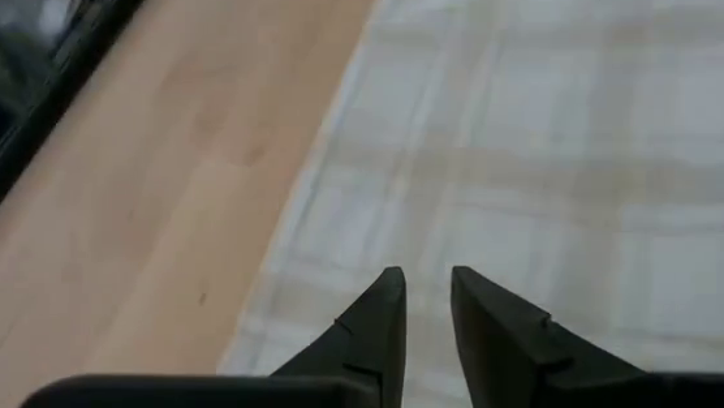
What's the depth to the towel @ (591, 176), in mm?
about 177 millimetres
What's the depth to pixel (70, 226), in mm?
about 301 millimetres
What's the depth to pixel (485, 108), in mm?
about 215 millimetres
